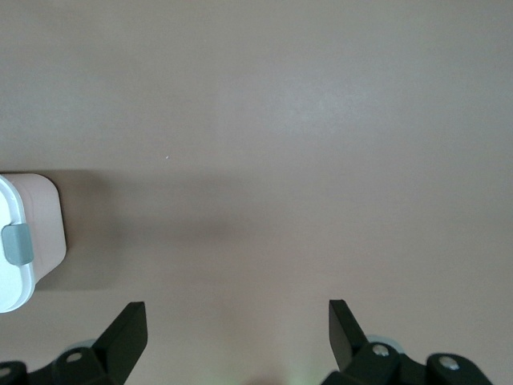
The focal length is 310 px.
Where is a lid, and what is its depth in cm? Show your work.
Pixel: (17, 252)
Edges: (17, 192), (17, 308)
Size in the image = 308 - 192 = 116 px
Real size ≈ 19.0 cm
Depth = focal length * real size / size in the image = 310 * 19.0 / 116 = 50.8 cm
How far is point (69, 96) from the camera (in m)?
0.58
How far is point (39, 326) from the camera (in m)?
0.68
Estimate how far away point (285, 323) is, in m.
0.67
